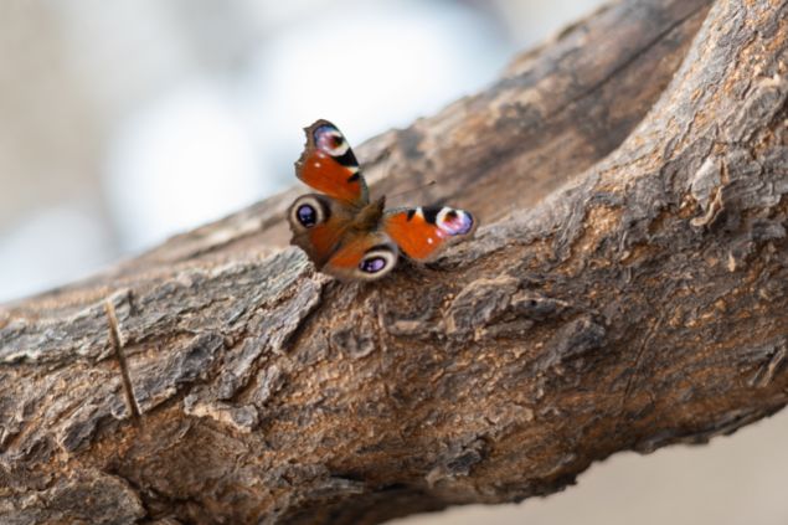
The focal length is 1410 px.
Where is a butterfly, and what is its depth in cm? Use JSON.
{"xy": [358, 217], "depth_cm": 40.2}
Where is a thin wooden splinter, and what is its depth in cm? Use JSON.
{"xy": [122, 360], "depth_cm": 41.9}
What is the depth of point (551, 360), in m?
0.409
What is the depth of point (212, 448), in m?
0.417
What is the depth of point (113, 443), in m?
0.412
